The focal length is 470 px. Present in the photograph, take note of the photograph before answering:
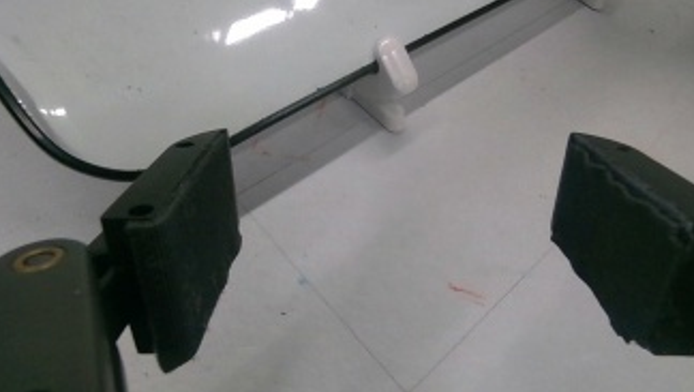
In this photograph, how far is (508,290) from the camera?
161mm

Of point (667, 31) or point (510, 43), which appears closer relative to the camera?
point (510, 43)

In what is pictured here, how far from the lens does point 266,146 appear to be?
18.7cm

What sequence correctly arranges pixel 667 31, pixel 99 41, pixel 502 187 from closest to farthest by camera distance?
pixel 99 41 → pixel 502 187 → pixel 667 31

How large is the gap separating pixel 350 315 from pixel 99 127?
9.3 centimetres

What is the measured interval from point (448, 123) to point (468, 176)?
29 millimetres

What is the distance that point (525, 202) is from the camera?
185 millimetres

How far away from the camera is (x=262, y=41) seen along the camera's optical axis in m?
0.154

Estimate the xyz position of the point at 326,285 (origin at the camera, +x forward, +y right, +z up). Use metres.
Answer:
(0.156, -0.007, -0.030)

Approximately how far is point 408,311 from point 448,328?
0.015m

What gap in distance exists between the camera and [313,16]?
16.3 centimetres

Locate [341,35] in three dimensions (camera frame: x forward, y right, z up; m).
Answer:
(0.169, -0.002, 0.058)

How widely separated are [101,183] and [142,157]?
0.150 ft

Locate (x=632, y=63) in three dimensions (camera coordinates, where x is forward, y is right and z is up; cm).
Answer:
(24.6, 15.6, 7.3)

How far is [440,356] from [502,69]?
15.0 centimetres

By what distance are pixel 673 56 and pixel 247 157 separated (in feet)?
0.796

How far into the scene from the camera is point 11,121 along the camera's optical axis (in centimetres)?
18.2

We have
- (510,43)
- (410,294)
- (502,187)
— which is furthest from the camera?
(510,43)

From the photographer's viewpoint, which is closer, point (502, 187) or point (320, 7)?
point (320, 7)

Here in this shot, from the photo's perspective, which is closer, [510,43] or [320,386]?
[320,386]

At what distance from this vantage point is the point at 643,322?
0.254 feet

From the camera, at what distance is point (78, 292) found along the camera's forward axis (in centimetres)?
6.7

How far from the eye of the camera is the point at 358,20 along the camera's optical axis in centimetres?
17.2
